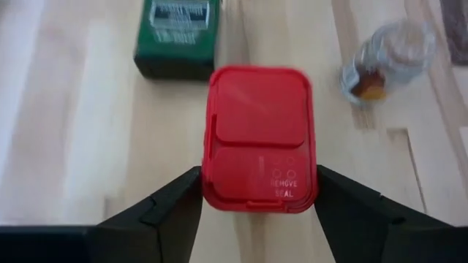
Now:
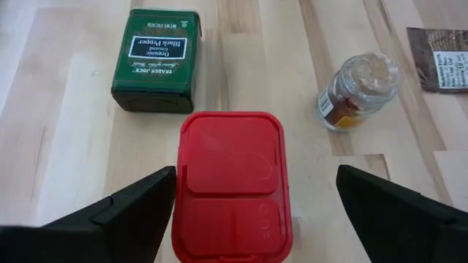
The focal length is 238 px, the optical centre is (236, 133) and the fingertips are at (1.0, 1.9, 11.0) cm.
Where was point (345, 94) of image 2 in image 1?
[374, 64]
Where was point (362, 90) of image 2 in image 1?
[393, 60]
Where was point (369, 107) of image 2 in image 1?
[399, 78]
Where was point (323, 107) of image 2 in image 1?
[348, 78]
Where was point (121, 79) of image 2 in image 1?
[144, 46]
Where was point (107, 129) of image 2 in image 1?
[128, 97]
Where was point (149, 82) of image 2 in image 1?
[172, 50]
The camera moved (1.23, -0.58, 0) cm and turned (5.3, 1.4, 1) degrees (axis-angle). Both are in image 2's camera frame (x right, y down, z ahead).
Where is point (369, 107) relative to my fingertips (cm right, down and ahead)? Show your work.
Same point in image 1: (399, 78)
Lens distortion: small
Without the rotation = (399, 78) rotated by (-5.3, -1.4, -1) degrees = (387, 99)
Disparity in x = 387 − 369 = 18 px
Pixels from centre = 387 − 236 = 151 px
Depth = (focal length × move right − pixels from centre × move ahead) / disparity = (238 × 1.23 − 151 × 0) / 18 = (292.74 − 0) / 18 = 292.74 / 18 = 16.3 cm
Right of the camera ≈ 9.3 cm
Down from the camera ≈ -1.9 cm
Offset = (right, down, depth) − fingertips = (9.3, -1.9, 16.3) − (1.0, 1.9, 11.0) = (8.3, -3.8, 5.3) cm
Is that point where the fingertips would close? no
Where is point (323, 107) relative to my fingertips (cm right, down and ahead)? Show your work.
Same point in image 1: (348, 78)
Lens distortion: small
Without the rotation = (348, 78) rotated by (-5.3, -1.4, -1) degrees = (338, 99)
Disparity in x = 338 − 323 = 15 px
Pixels from centre = 338 − 236 = 102 px
Depth = (focal length × move right − pixels from centre × move ahead) / disparity = (238 × 1.23 − 102 × 0) / 15 = (292.74 − 0) / 15 = 292.74 / 15 = 19.5 cm
Right of the camera = (x − centre x) × depth / focal length = (323 − 236) × 19.5 / 238 = 7.1 cm
Down from the camera = (y − centre y) × depth / focal length = (107 − 133) × 19.5 / 238 = -2.1 cm
Offset = (right, down, depth) − fingertips = (7.1, -2.1, 19.5) − (1.0, 1.9, 11.0) = (6.1, -4.0, 8.5) cm
Is that point where the fingertips would close? no
